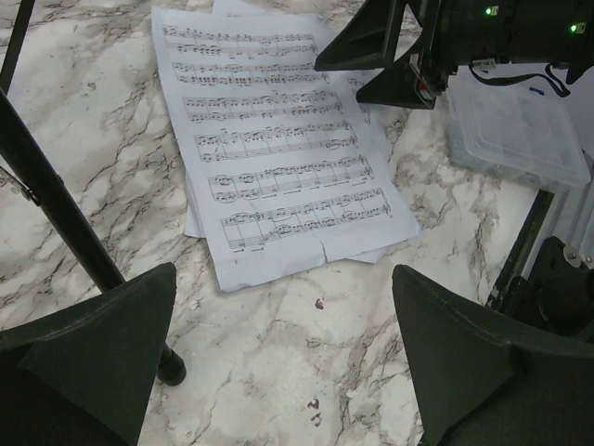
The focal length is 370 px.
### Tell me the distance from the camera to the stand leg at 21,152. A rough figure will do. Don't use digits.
one hundred forty millimetres

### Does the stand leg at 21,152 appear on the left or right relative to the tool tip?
left

